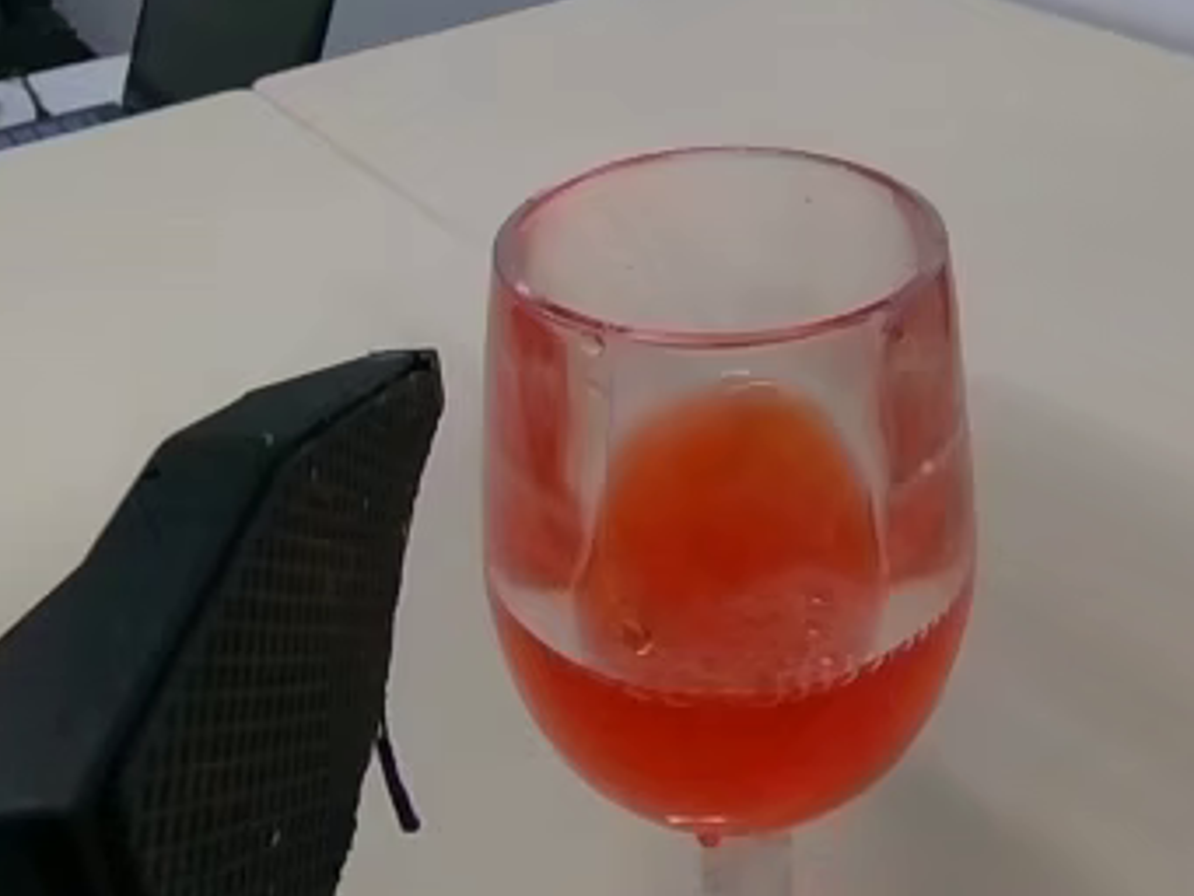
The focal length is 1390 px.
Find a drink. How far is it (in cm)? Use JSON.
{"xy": [733, 670], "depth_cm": 17.2}
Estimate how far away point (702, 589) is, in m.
0.171
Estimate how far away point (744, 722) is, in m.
0.174
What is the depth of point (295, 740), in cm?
7.3
